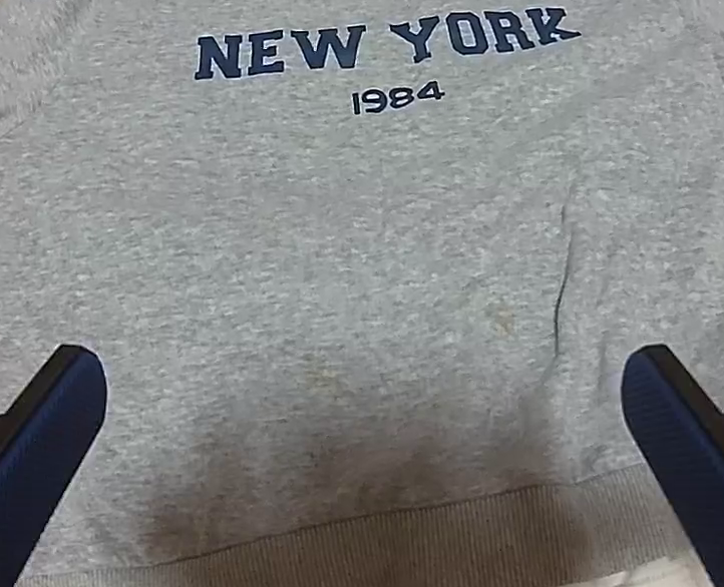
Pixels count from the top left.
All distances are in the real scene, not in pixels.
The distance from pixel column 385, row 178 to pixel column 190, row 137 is 10 centimetres.
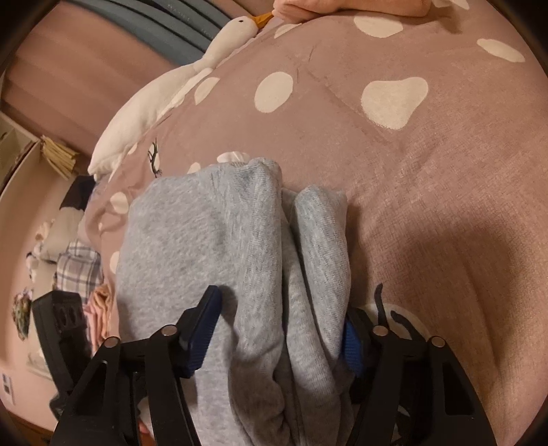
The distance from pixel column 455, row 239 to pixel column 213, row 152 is 31 centimetres.
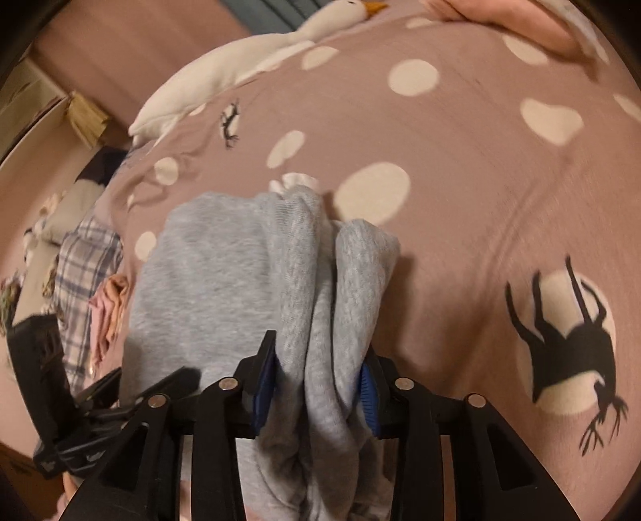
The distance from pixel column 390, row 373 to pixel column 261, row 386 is 5 centimetres.
